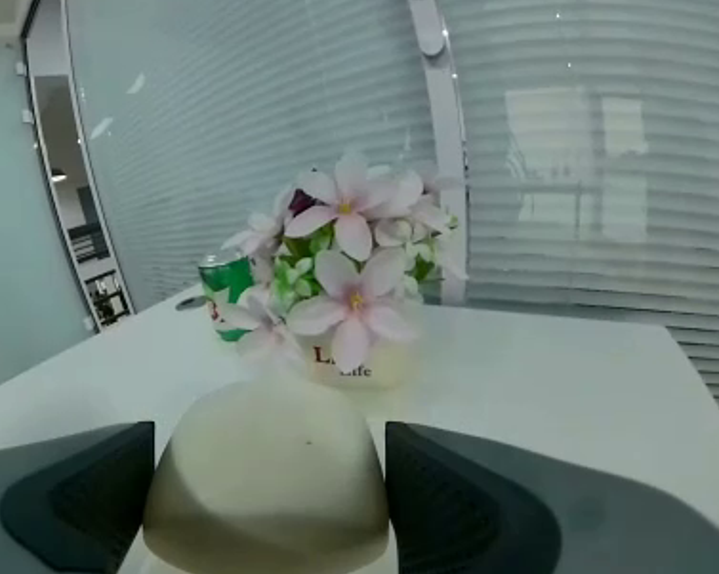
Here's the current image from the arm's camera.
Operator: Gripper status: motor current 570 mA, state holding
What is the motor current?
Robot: 570 mA
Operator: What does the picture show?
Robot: A gripper holding a pale, rounded object near a white table with a pot of pink flowers and a green can.
Operator: Which has more distance from the camera: the bun located at (271,471) or the spot at pixel (332,67)?
Robot: the spot at pixel (332,67)
Operator: Guess how far the spot at pixel (391,132) is from the lens. I need it in mm.
Robot: 383 mm
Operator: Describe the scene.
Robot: A gripper with dark pads holds a rounded, cream-coloured object in front of a white table. On the table are pale pink flowers in a light pot with lettering on it, with a green can partly hidden behind them. Behind the table are glass panels with horizontal blinds, and an opening to another area is visible at the left.
Operator: Determine whether the spot at pixel (164,361) is positioned at a distance of less than 400 mm from the camera.
Robot: yep
